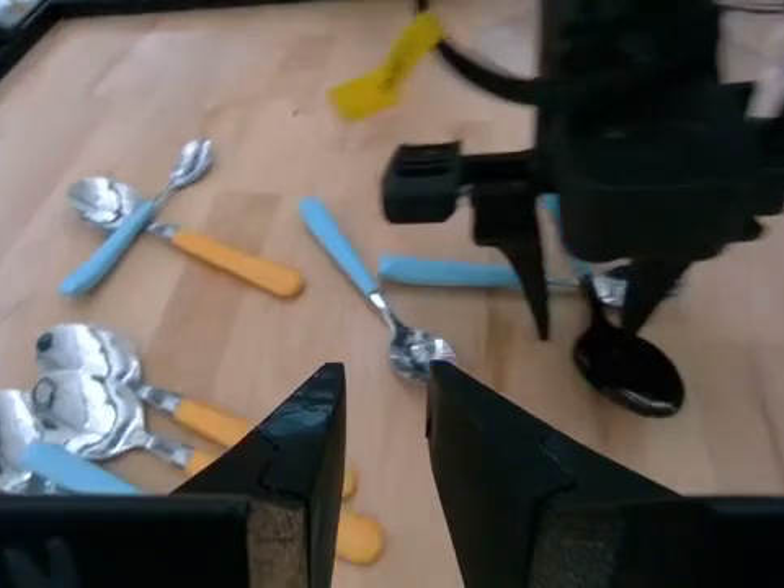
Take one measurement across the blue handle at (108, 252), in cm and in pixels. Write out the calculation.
True size ~ 8.5 cm
Endpoints: (67, 294), (154, 208)
Size in pixels = sqrt((154 - 67)**2 + (294 - 208)**2) = 122 px
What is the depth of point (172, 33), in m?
0.546
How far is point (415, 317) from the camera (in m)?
0.293
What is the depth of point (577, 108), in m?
0.174
